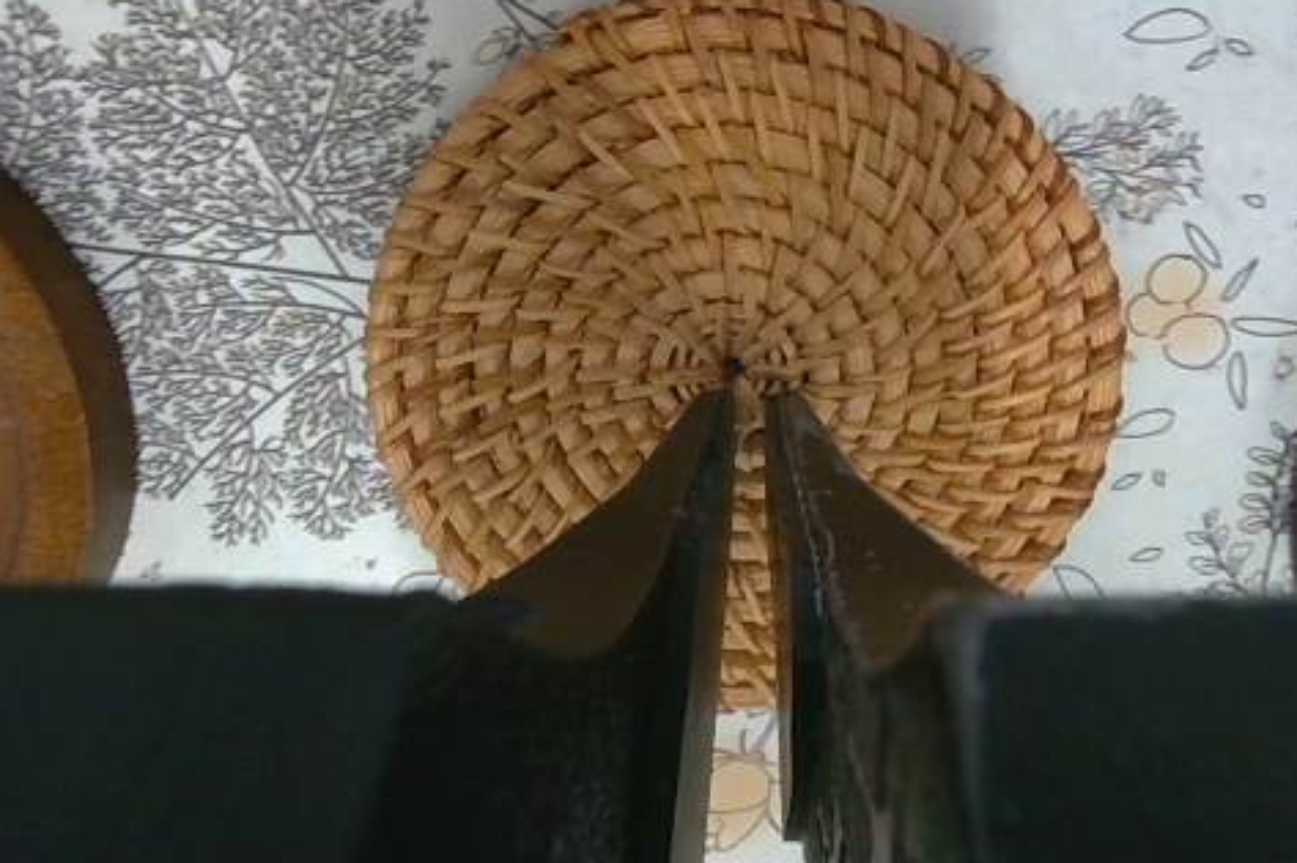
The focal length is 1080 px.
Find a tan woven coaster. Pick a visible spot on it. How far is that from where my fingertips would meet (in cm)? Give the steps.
Where the fingertips would meet: at (747, 417), depth ≈ 14.9 cm
Tan woven coaster: at (763, 182), depth ≈ 14.5 cm
Forward = object depth - fingertip depth = 14.5 - 14.9 = -0.4 cm
Right of the fingertips ≈ 0.2 cm
Down from the fingertips ≈ -3.2 cm
Straight-line distance = √(forward² + right² + down²) = √((-0.4)² + 0.2² + (-3.2)²) = 3.2 cm
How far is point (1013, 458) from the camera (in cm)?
15.3
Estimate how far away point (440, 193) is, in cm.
14.5
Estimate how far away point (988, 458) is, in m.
0.153
